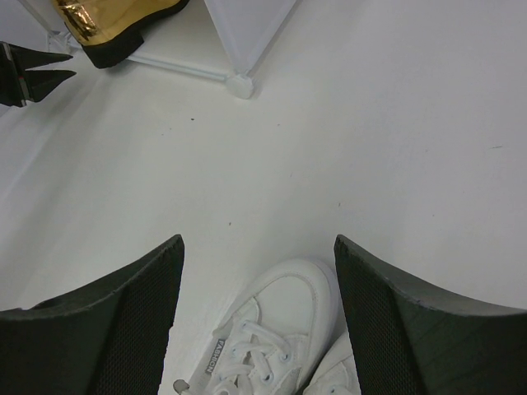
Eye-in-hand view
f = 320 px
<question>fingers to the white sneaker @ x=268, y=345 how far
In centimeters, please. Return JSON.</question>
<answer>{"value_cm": 12.4}</answer>
